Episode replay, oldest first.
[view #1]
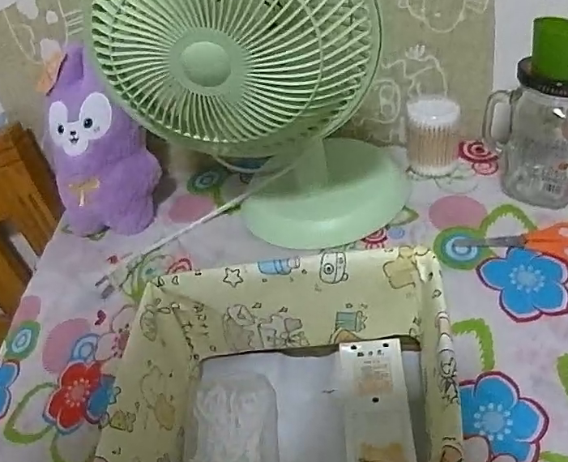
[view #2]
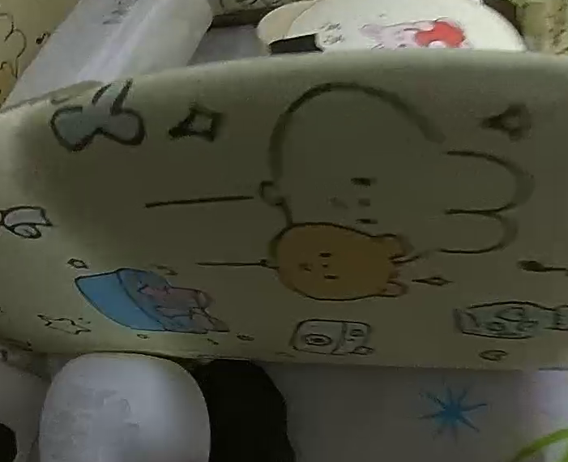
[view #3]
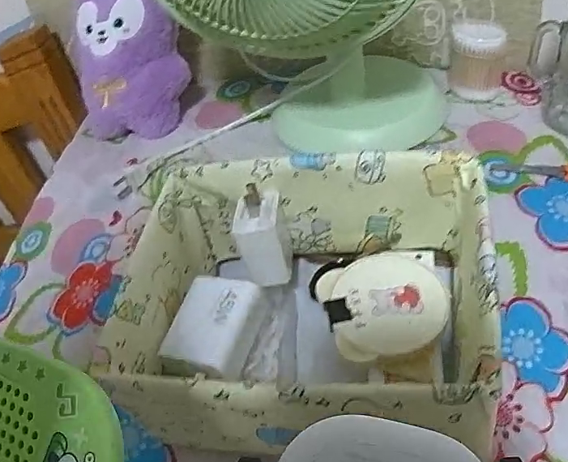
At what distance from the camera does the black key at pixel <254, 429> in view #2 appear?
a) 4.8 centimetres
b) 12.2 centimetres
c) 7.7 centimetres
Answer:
b) 12.2 centimetres
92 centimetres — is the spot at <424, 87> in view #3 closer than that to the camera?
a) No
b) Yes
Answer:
b) Yes
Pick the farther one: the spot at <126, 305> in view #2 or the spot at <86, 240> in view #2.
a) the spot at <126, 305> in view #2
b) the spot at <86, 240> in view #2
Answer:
a) the spot at <126, 305> in view #2
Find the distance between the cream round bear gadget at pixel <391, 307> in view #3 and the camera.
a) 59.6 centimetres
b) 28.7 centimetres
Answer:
b) 28.7 centimetres
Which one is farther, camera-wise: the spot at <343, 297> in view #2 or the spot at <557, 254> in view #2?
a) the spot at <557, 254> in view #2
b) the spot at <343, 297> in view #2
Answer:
b) the spot at <343, 297> in view #2
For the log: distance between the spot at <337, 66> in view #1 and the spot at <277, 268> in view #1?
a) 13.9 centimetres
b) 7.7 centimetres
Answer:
a) 13.9 centimetres
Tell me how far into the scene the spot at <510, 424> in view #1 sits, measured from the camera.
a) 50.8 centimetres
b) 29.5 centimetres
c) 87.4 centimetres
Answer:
b) 29.5 centimetres
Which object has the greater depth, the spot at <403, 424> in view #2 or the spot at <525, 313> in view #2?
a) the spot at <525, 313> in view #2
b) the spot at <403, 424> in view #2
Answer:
b) the spot at <403, 424> in view #2
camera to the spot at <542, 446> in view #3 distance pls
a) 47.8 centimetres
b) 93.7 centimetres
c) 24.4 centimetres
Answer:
c) 24.4 centimetres
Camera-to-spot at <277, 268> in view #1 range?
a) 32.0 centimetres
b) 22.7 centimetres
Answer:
a) 32.0 centimetres
